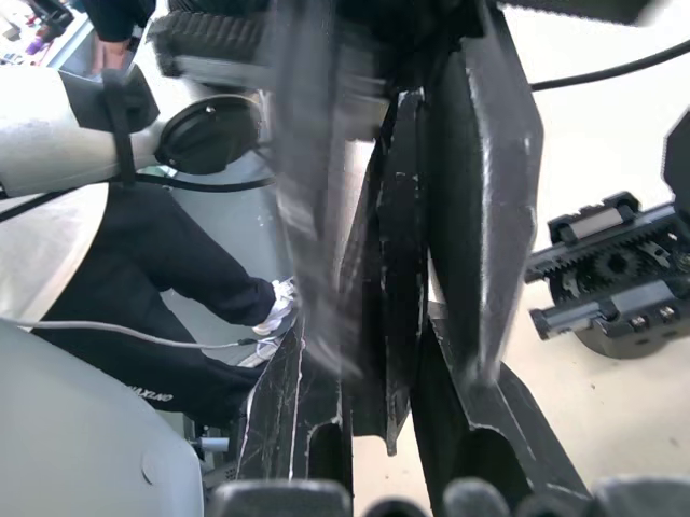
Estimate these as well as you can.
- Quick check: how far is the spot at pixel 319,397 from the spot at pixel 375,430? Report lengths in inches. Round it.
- 1 inch
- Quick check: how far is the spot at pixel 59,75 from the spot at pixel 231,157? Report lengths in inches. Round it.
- 4 inches
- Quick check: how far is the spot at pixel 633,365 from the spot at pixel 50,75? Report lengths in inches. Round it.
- 13 inches
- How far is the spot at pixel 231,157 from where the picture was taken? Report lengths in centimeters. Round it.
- 26 centimeters
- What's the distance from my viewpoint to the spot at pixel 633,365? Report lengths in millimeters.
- 213 millimeters
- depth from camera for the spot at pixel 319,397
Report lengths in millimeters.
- 62 millimeters
